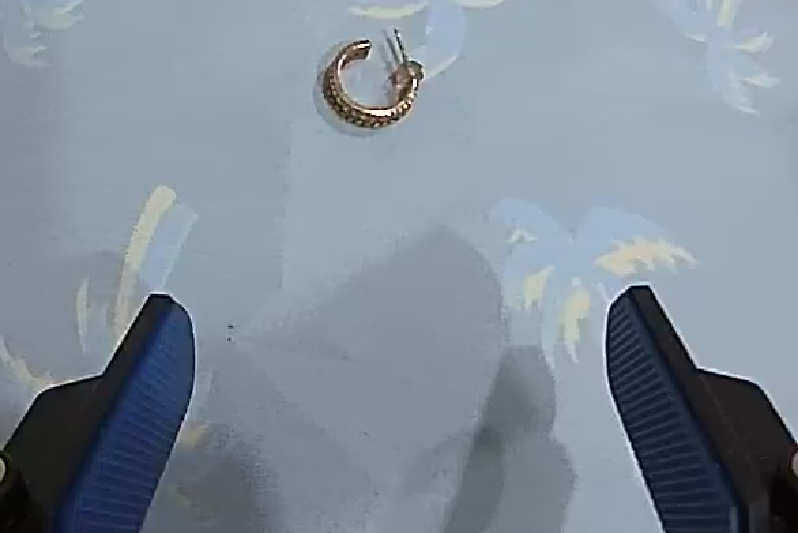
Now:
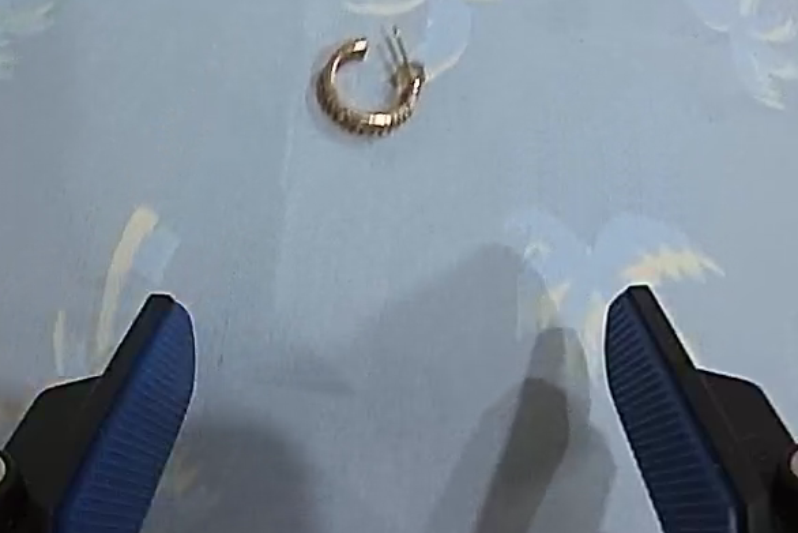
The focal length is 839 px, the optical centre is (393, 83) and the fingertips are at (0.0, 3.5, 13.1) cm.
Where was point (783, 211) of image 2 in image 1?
[753, 211]
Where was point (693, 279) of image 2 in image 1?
[666, 269]
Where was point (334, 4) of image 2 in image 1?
[340, 8]
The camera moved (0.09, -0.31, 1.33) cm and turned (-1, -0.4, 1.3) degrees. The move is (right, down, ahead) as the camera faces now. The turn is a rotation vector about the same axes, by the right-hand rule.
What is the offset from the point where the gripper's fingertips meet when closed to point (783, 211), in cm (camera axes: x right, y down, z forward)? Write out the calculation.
In image 1: (753, 211)
Lens distortion: too large to triangulate
Estimated depth ≈ 15.5 cm
Right of the camera ≈ 7.9 cm
Down from the camera ≈ 2.6 cm
Offset = (right, down, depth) − fingertips = (7.9, 2.6, 15.5) − (0.0, 3.5, 13.1) = (7.9, -0.9, 2.4) cm
Would closing now pinch that exact spot? no
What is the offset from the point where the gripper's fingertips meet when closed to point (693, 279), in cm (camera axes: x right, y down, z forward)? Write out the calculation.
In image 1: (666, 269)
Lens distortion: too large to triangulate
Estimated depth ≈ 14.5 cm
Right of the camera ≈ 5.5 cm
Down from the camera ≈ 3.6 cm
Offset = (right, down, depth) − fingertips = (5.5, 3.6, 14.5) − (0.0, 3.5, 13.1) = (5.5, 0.1, 1.4) cm
Would closing now pinch that exact spot? no
